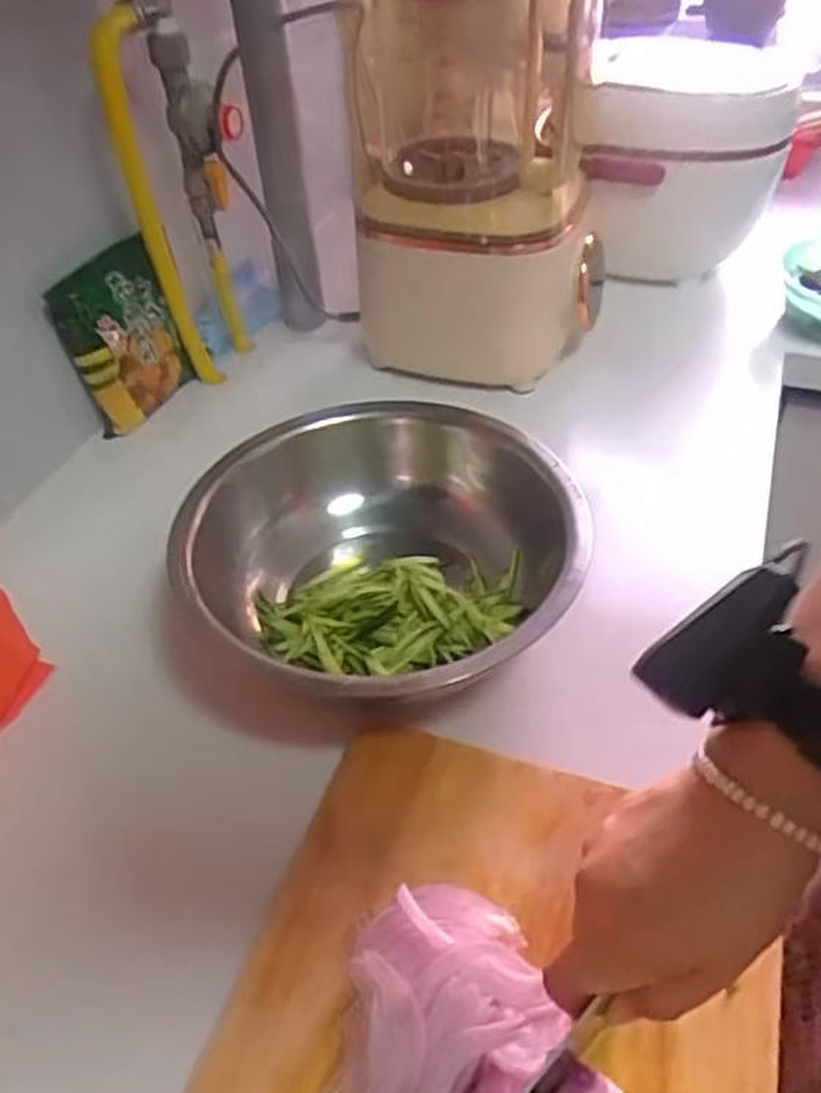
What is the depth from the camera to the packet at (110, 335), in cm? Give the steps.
Opposite edges: (86, 261), (160, 408)
True size across the view: about 15.6 cm
Apparent size = sqrt((160 - 86)^2 + (408 - 261)^2) = 165 px
Focal length: about 810 px
Distance = focal length * true size / apparent size = 810 * 15.6 / 165 = 76.6 cm
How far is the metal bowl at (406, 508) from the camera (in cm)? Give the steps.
Opposite edges: (167, 552), (593, 552)
True size across the view: about 31.3 cm
Apparent size = 593 - 167 = 426 px
Distance = focal length * true size / apparent size = 810 * 31.3 / 426 = 59.5 cm
